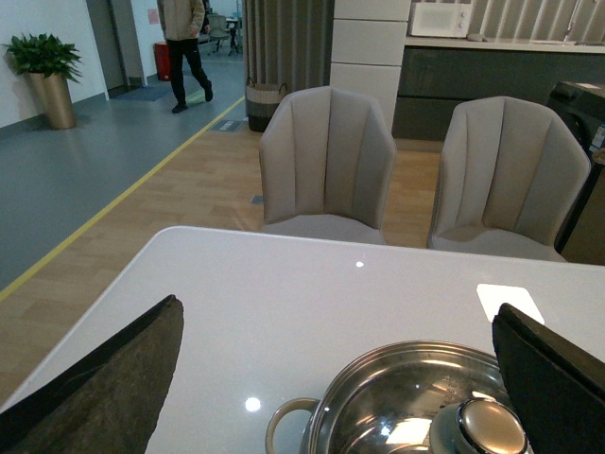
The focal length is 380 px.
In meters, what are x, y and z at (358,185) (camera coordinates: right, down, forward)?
(0.213, -0.174, 1.408)

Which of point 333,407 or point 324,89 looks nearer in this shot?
point 333,407

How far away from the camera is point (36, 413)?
0.198ft

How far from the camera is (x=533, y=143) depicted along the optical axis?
1.250 meters

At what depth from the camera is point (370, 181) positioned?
4.448 feet

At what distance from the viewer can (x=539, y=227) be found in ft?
4.338

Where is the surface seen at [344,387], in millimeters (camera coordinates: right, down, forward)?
(39, 141, 343)

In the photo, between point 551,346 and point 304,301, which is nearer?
point 551,346

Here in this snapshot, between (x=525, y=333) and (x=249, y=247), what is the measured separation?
711 millimetres

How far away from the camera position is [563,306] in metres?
0.647

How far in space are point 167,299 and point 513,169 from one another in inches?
56.59

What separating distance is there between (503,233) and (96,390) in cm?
152.8

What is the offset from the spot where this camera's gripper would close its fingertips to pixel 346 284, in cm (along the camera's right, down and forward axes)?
(7.2, 7.2, 58.4)

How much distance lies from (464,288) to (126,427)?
0.697 m

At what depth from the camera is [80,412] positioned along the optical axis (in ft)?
0.202

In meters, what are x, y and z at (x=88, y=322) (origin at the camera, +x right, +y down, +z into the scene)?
(-0.334, 0.140, 0.587)

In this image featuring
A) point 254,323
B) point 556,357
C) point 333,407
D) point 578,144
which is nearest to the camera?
point 556,357

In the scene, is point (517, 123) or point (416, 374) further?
point (517, 123)

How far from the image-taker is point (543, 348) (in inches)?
3.20

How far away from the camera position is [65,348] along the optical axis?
1.768ft

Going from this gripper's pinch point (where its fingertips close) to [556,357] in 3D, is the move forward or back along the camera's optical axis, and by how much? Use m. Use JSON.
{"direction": "back", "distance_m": 0.024}

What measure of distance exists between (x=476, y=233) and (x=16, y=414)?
1.491 m

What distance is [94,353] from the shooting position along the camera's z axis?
76mm

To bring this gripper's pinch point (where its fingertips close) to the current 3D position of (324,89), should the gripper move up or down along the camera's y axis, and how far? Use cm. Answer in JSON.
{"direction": "up", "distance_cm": 54.6}

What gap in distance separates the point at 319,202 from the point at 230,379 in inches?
41.96

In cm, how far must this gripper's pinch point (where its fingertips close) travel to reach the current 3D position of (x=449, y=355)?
31.6

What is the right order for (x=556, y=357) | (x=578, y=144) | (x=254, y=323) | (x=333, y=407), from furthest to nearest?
(x=578, y=144), (x=254, y=323), (x=333, y=407), (x=556, y=357)
